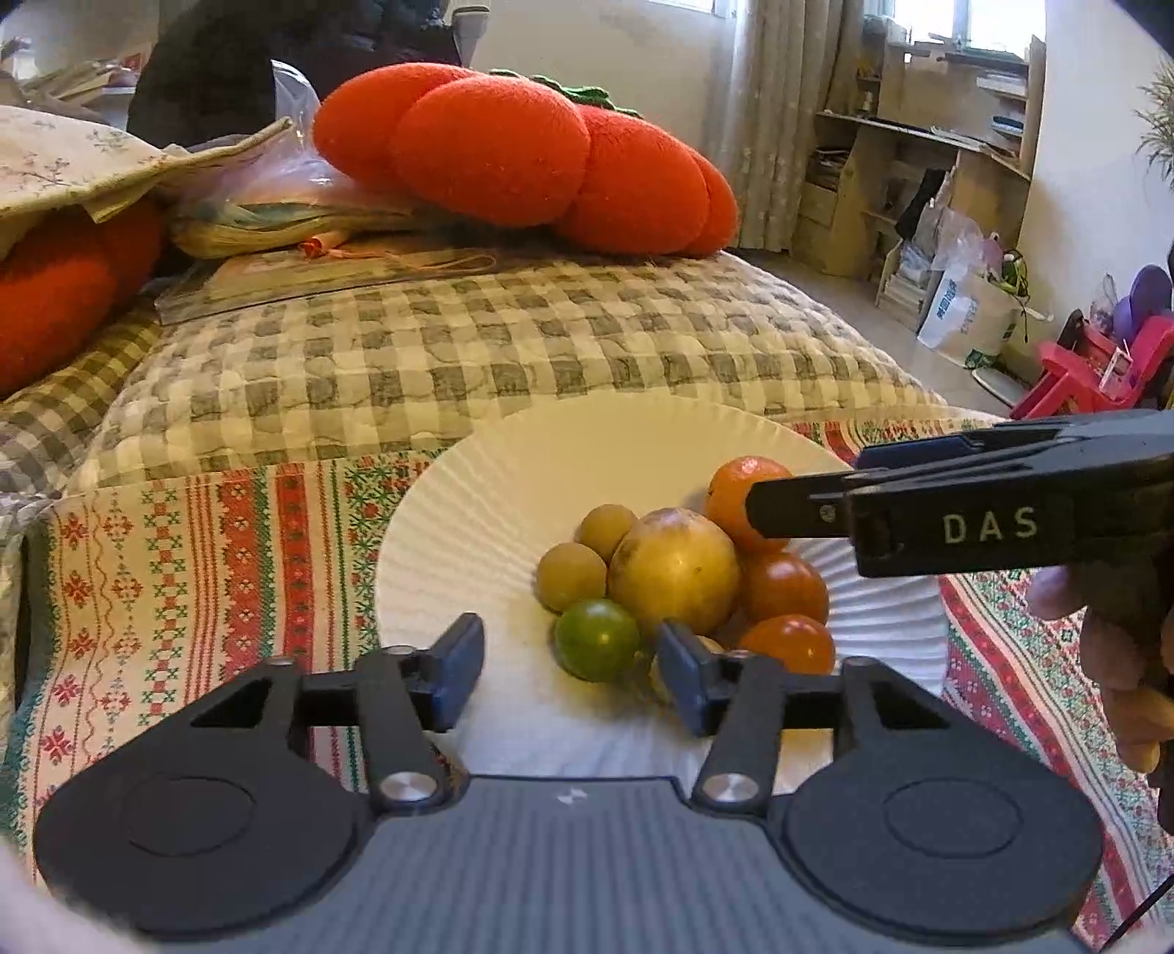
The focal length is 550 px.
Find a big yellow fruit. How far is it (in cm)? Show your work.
Location: (674, 568)
Edges: (634, 525), (717, 627)
Size in pixels = √((717 − 634)² + (627 − 525)²) = 132 px
Physical size ≈ 4.7 cm
Distance from the camera = focal length × physical size ÷ size in pixels = 550 × 4.7 ÷ 132 = 19.6 cm
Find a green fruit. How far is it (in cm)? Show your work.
Location: (596, 634)
Edges: (554, 640), (640, 640)
Size in pixels = 640 − 554 = 86 px
Physical size ≈ 2.9 cm
Distance from the camera = focal length × physical size ÷ size in pixels = 550 × 2.9 ÷ 86 = 18.5 cm
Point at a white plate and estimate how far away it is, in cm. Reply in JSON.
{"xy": [467, 538], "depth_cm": 21.0}
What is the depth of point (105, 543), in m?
0.192
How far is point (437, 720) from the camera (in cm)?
10.2
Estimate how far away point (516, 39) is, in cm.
146.8
